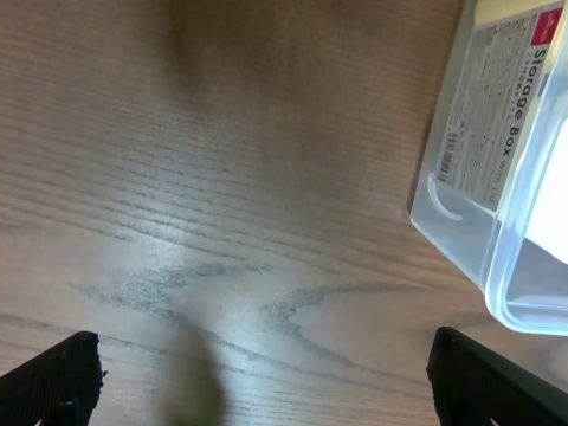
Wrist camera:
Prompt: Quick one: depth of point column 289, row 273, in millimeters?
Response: 252 mm.

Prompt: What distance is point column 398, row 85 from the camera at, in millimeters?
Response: 226 mm.

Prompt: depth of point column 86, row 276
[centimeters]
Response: 23.0 cm.

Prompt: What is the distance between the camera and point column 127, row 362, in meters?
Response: 0.253 m.

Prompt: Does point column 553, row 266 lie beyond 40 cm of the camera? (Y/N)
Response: N.

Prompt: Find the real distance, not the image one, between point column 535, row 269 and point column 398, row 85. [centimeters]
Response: 11.9 cm.

